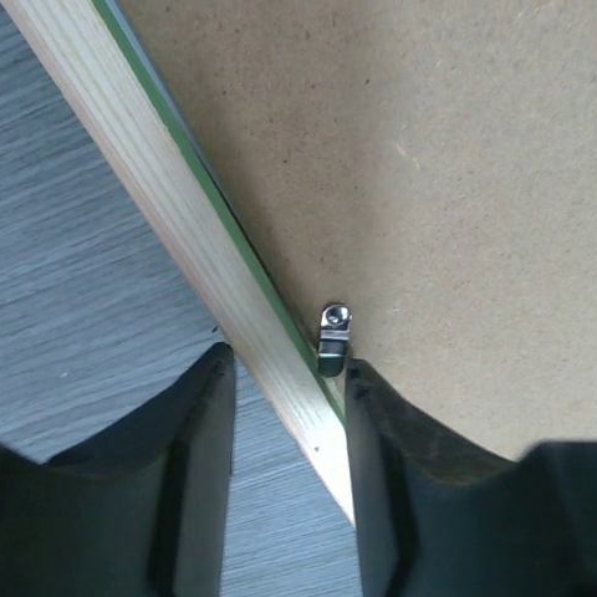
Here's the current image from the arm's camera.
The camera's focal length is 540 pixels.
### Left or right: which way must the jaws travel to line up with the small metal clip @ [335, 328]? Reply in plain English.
To center on the small metal clip @ [335, 328], the arm must translate right.

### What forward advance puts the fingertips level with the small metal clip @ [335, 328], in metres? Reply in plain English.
Counting only the direction the gripper points, the small metal clip @ [335, 328] is ahead of the jaw tips by 0.007 m.

